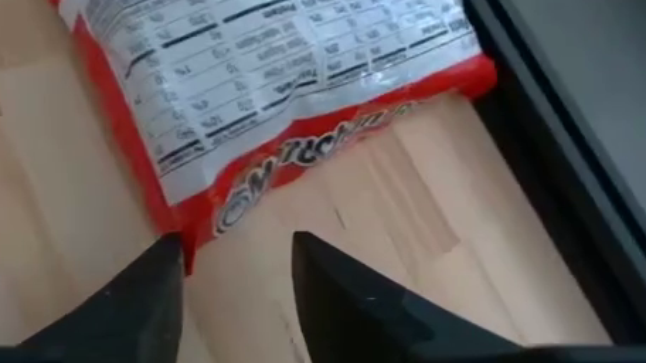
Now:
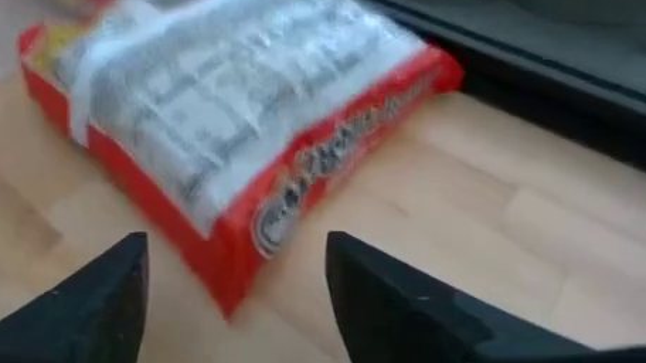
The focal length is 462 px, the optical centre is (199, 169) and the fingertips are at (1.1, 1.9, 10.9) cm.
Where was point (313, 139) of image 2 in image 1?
[309, 133]
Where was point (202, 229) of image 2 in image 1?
[169, 195]
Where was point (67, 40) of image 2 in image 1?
out of view
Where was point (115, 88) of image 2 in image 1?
out of view
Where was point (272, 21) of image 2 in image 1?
out of view
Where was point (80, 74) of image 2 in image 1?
out of view
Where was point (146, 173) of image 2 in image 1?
[129, 107]
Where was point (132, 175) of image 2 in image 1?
[112, 94]
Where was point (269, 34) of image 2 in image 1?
out of view
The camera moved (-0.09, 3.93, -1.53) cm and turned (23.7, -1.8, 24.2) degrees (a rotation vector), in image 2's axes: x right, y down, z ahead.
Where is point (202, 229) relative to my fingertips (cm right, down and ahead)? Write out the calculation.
Same point in image 1: (169, 195)
Lens distortion: small
With the camera's turn undone = (169, 195) rotated by (-23.7, 1.8, -24.2) degrees = (239, 406)
Parallax in y = 406 - 229 = 177 px
Pixels from centre = 406 - 169 = 237 px
Depth = (focal length * move down - pixels from centre * move ahead) / parallax = (462 * 3.93 - 237 * (-1.53)) / 177 = (1815.66 - (-362.61)) / 177 = 2178.27 / 177 = 12.3 cm
Right of the camera = (x - centre x) * depth / focal length = (202 - 199) * 12.3 / 462 = 0.1 cm
Down from the camera = (y - centre y) * depth / focal length = (229 - 169) * 12.3 / 462 = 1.6 cm
Offset = (right, down, depth) - fingertips = (0.1, 1.6, 12.3) - (1.1, 1.9, 10.9) = (-1.0, -0.3, 1.4) cm
Between the fingers? maybe
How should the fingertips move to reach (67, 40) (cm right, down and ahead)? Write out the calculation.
Same point in image 1: out of view, so can't triangulate
Depth: about 14.4 cm
Right of the camera = (x - centre x) * depth / focal length = (67 - 199) * 14.4 / 462 = -4.1 cm
Down from the camera = (y - centre y) * depth / focal length = (40 - 169) * 14.4 / 462 = -4.0 cm
Offset = (right, down, depth) - fingertips = (-4.1, -4.0, 14.4) - (1.1, 1.9, 10.9) = (-5.2, -5.9, 3.5) cm
Between the fingers? no
